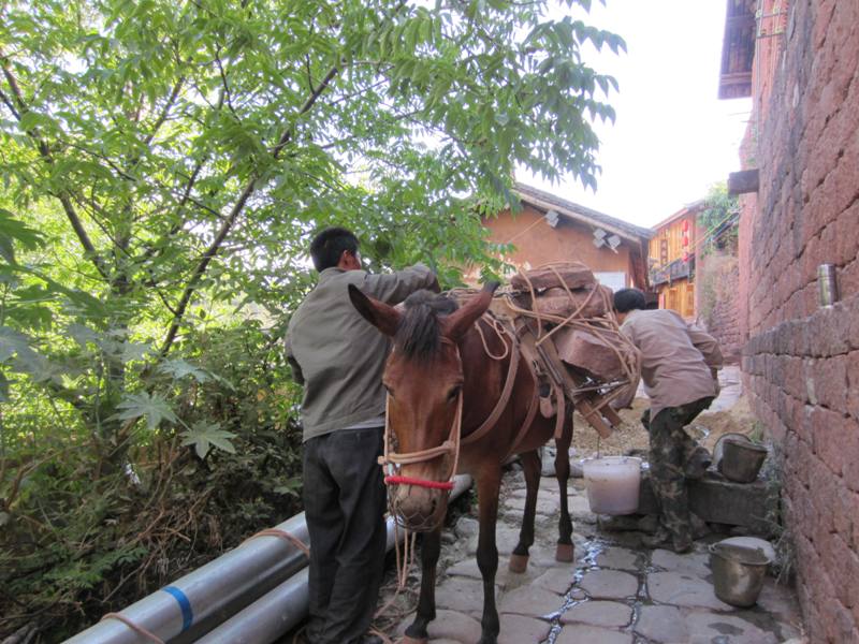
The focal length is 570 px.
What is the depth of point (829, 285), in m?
2.539
